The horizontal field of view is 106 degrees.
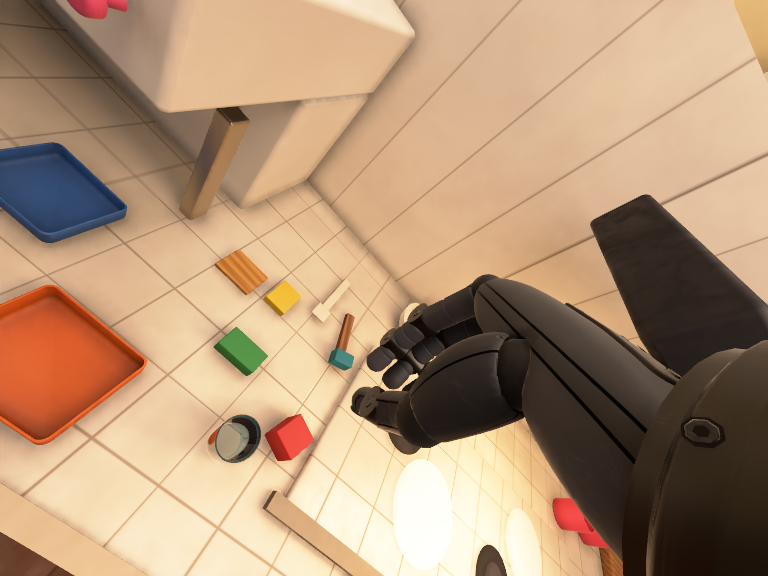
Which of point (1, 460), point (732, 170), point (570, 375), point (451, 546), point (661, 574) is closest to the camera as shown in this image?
point (661, 574)

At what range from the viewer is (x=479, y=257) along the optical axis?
755 mm

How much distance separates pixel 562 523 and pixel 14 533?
1252 mm

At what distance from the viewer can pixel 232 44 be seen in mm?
262

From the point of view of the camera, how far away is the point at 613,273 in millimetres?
386

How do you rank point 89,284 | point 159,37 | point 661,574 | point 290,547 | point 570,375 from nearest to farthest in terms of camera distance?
1. point 661,574
2. point 570,375
3. point 159,37
4. point 89,284
5. point 290,547

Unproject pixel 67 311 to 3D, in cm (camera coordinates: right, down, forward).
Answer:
(-41.9, 3.1, 38.2)

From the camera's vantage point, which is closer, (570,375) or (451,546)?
(570,375)

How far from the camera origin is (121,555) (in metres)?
0.331

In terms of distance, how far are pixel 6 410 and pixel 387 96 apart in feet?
2.498

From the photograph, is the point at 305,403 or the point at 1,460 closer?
the point at 1,460

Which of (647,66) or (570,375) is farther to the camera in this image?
(647,66)

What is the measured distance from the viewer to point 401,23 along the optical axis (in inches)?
19.67

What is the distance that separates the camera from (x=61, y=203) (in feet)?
1.394

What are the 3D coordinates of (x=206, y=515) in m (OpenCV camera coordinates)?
(-0.241, 0.309, 0.393)

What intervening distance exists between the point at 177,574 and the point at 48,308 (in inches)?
14.60

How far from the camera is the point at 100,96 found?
532 millimetres

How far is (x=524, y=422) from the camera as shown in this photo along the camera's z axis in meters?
1.040

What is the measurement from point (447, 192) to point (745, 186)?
0.515 metres

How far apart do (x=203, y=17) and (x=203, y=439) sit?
49.3 centimetres

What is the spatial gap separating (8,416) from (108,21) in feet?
1.351

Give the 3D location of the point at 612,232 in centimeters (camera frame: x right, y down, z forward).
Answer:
(35.7, -8.7, 45.1)

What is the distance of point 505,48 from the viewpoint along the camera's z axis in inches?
20.34
